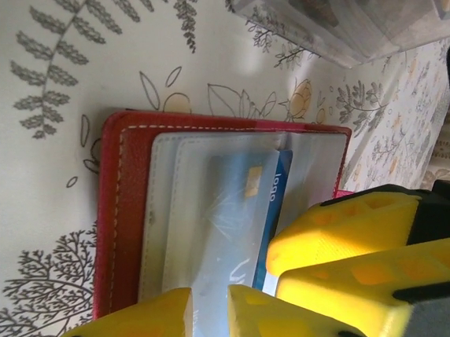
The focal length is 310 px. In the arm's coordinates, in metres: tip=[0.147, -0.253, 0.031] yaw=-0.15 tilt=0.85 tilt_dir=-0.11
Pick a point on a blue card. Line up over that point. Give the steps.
Blue card: pixel (272, 197)
Where the gripper would land: (186, 285)
Error right in the image ≈ 0.049 m
Error up in the image ≈ 0.015 m
Image right, in the arm's axes = (cos(yaw), sin(yaw)) = (cos(-0.15), sin(-0.15)) = (0.989, -0.149)
Image up, in the arm's axes = (-sin(yaw), cos(yaw)) = (0.149, 0.989)
Move = error right × image right + error up × image up = 0.049 × (0.989, -0.149) + 0.015 × (0.149, 0.989) = (0.051, 0.008) m
New position = tip + move = (0.147, -0.253) + (0.051, 0.008) = (0.198, -0.245) m
Length of the move = √(0.051² + 0.008²) = 0.052 m
Lined up already (within 0.02 m)? 0.052 ≥ 0.02, so no
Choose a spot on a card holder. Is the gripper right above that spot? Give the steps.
Card holder: pixel (125, 197)
Where the gripper would land: (186, 285)
Error right in the image ≈ -0.017 m
Error up in the image ≈ 0.039 m
Image right, in the arm's axes = (cos(yaw), sin(yaw)) = (cos(-0.15), sin(-0.15)) = (0.989, -0.149)
Image up, in the arm's axes = (-sin(yaw), cos(yaw)) = (0.149, 0.989)
Move = error right × image right + error up × image up = -0.017 × (0.989, -0.149) + 0.039 × (0.149, 0.989) = (-0.011, 0.041) m
New position = tip + move = (0.147, -0.253) + (-0.011, 0.041) = (0.136, -0.212) m
Length of the move = √((-0.011)² + 0.041²) = 0.042 m
Lined up (within 0.02 m)? 0.042 ≥ 0.02, so no
